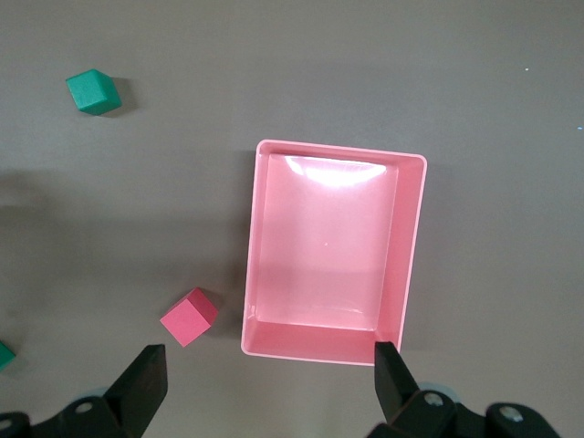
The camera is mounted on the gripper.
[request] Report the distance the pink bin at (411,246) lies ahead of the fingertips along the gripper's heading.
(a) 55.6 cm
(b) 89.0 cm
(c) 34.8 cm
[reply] (c)
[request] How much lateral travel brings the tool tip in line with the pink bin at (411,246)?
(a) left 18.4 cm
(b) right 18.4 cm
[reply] (b)
